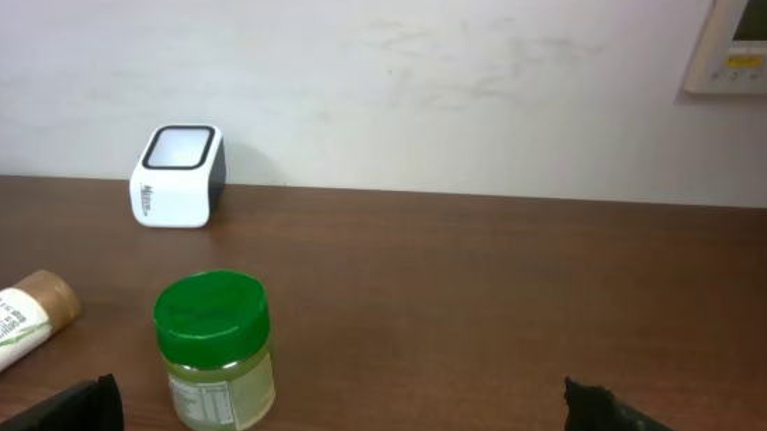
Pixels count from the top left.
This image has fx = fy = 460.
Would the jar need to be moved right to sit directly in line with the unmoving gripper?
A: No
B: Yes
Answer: B: Yes
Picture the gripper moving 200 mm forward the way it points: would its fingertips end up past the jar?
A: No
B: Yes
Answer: B: Yes
